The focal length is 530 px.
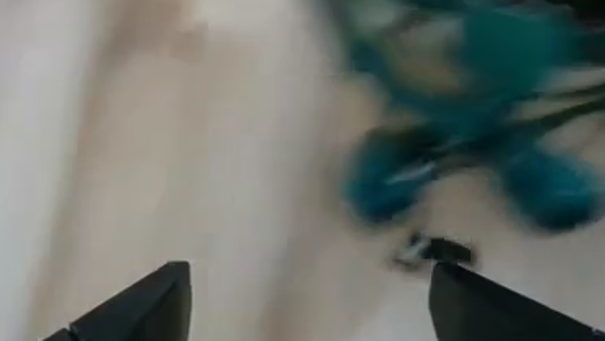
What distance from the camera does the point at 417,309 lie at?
9.38 inches

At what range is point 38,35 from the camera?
0.945ft

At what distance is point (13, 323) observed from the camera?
0.749 feet

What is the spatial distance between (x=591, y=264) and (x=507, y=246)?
0.124 feet

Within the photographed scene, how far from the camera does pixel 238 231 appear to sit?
0.816 feet

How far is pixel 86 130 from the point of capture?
26.7cm

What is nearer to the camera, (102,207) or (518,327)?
(518,327)

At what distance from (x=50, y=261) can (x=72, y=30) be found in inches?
5.17

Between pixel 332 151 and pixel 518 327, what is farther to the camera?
pixel 332 151

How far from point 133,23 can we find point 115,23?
1.0 cm

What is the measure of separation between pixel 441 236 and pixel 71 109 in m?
0.197

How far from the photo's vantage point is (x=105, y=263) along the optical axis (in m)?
0.241

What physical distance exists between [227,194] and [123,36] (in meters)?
0.111

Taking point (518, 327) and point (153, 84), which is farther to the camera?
point (153, 84)

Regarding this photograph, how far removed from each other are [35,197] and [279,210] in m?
0.120

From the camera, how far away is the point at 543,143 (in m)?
0.270

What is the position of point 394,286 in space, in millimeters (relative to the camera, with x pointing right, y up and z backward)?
(41, -52, -242)

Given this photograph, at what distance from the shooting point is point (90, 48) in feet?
0.938

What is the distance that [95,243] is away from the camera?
0.244 meters

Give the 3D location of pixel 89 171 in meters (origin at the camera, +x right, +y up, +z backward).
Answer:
(-0.107, 0.000, -0.258)

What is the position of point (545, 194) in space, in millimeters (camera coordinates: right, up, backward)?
(112, -11, -253)
